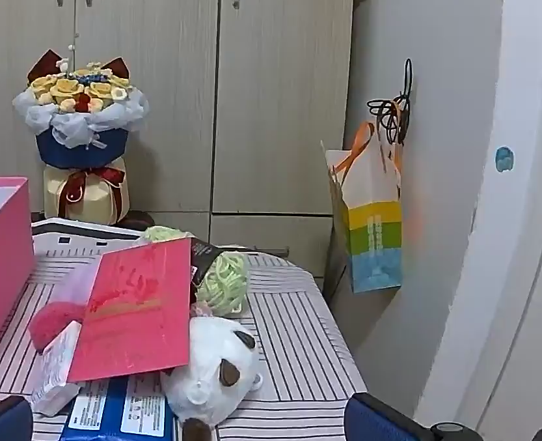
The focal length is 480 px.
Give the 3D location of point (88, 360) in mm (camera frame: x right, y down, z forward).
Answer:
(-128, 98, 314)

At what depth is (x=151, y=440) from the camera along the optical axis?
289 mm

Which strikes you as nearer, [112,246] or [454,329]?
[112,246]

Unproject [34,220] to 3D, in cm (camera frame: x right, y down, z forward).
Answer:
(-55.4, -1.1, 104.9)

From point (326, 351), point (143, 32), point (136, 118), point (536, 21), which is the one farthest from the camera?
point (143, 32)

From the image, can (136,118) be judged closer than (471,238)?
No

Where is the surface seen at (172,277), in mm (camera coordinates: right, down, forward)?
(-82, 47, 394)

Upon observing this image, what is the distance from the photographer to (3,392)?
12.73 inches

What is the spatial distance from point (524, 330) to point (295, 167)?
0.736 m

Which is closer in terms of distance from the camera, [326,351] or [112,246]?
[326,351]

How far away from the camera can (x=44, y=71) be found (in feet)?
3.051

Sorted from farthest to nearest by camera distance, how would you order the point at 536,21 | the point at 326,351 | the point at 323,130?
the point at 323,130, the point at 536,21, the point at 326,351

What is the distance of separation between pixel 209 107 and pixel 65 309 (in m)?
0.874

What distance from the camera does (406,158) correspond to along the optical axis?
3.096 ft

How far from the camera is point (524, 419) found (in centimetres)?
81.5

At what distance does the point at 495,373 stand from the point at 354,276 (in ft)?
1.082

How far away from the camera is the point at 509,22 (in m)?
0.603

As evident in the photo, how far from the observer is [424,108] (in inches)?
34.40

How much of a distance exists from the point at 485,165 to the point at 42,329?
61.9 cm

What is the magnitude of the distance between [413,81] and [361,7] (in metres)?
0.438

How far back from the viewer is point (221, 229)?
1.303 metres

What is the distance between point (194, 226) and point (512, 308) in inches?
32.65

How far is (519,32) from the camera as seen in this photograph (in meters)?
0.606
